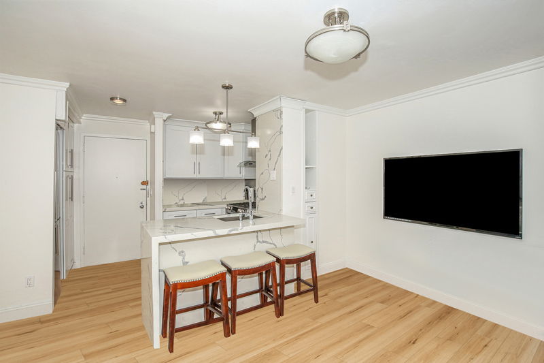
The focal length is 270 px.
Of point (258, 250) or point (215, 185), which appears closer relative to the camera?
point (258, 250)

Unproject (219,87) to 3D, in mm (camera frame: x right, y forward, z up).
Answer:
(-583, 3047, 1051)

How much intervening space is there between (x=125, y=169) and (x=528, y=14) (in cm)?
508

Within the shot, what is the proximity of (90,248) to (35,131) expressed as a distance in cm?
228

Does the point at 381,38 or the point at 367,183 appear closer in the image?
the point at 381,38

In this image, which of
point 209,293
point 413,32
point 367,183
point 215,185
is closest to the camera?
point 413,32

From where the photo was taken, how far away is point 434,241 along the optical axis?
313 cm

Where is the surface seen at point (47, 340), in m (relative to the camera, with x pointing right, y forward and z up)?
(-1.96, 2.38, -1.38)

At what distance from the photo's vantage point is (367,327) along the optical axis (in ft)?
8.39

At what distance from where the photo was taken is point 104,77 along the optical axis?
2.76 meters

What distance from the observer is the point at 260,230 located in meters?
2.94

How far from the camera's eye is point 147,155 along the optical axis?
4777 millimetres

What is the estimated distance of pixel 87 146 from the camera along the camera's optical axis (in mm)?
4328

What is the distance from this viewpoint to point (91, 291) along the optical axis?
11.1 ft

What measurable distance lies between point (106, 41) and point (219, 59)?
2.78 ft

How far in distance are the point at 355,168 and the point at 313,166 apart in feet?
2.26

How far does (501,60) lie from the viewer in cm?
239

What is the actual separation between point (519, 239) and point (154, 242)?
10.5 feet

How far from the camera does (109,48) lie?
214cm

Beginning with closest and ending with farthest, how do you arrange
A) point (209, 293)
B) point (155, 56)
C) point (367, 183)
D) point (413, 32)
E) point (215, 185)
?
point (413, 32) → point (155, 56) → point (209, 293) → point (367, 183) → point (215, 185)

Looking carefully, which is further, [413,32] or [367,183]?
[367,183]

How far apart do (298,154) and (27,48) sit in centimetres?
283

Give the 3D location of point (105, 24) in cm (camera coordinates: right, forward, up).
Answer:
(-112, 182, 105)
